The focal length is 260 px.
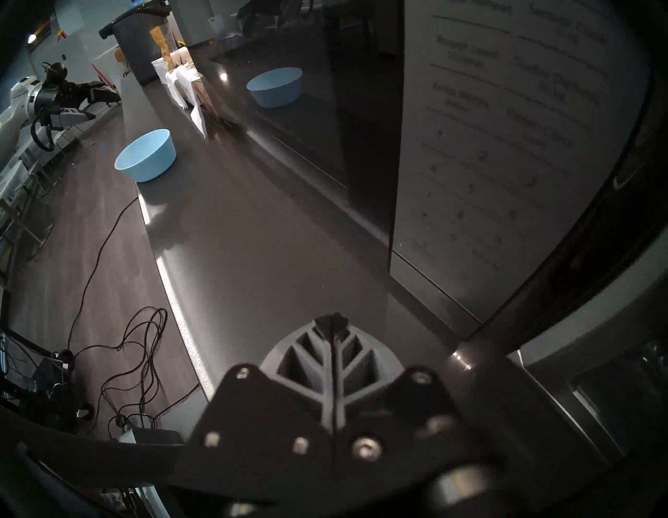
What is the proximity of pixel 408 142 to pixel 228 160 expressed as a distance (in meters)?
0.375

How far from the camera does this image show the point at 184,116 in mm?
573

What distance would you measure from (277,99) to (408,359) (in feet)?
0.822

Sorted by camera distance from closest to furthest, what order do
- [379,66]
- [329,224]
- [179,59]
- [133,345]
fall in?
[379,66]
[329,224]
[179,59]
[133,345]

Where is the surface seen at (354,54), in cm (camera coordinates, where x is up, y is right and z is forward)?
(9.6, 1.1, 11.3)

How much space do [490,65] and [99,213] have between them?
2792 mm

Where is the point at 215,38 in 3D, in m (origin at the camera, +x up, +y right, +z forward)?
(0.227, -0.123, 0.229)

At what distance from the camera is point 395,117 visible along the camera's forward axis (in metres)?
0.118

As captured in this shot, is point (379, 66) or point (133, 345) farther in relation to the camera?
point (133, 345)

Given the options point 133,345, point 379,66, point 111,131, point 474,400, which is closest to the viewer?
point 379,66

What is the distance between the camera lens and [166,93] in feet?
2.389

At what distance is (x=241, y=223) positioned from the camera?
1.069 ft

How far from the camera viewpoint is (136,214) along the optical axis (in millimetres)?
1792

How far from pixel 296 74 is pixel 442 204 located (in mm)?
134

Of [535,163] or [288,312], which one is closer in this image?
[535,163]

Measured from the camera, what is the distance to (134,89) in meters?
0.898

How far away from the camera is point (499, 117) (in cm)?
7.8

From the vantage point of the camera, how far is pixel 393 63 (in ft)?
0.326

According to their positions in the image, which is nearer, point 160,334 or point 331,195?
point 331,195

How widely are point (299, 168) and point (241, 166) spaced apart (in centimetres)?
10.7

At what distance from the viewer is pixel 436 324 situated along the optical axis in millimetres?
215

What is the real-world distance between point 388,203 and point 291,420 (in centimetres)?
14.3

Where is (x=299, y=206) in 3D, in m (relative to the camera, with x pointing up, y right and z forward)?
(0.060, -0.041, 0.325)
